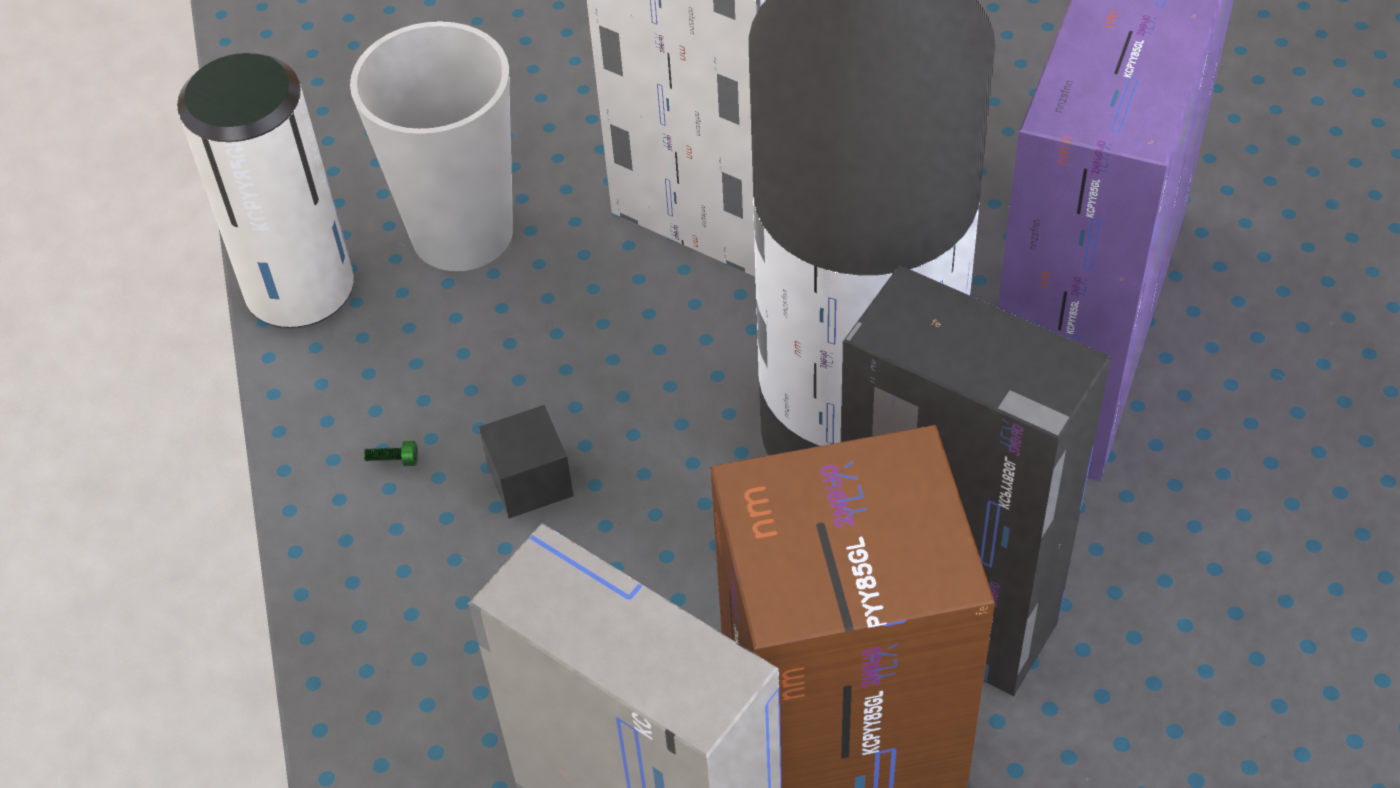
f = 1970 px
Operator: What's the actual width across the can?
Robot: 0.052 m
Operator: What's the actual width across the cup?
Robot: 0.062 m
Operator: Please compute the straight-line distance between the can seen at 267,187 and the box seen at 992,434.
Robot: 0.355 m
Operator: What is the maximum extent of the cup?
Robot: 0.117 m
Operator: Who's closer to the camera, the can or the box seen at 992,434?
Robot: The box
